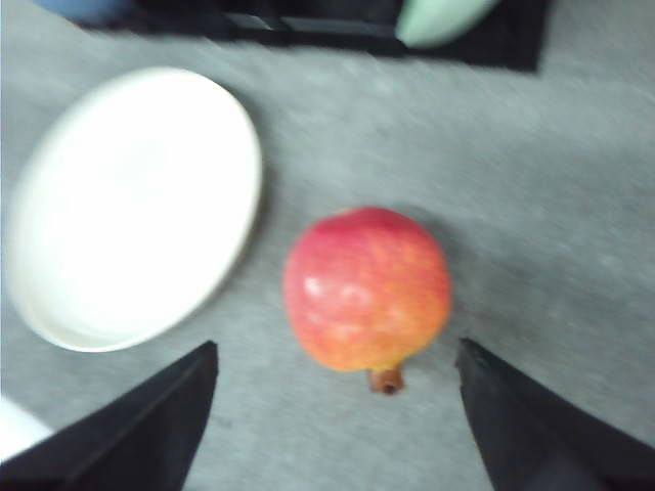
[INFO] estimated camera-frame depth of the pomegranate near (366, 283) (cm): 18.8
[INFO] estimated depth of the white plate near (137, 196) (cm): 34.4
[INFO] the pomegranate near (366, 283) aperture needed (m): 0.077
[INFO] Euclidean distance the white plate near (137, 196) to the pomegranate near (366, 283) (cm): 22.8
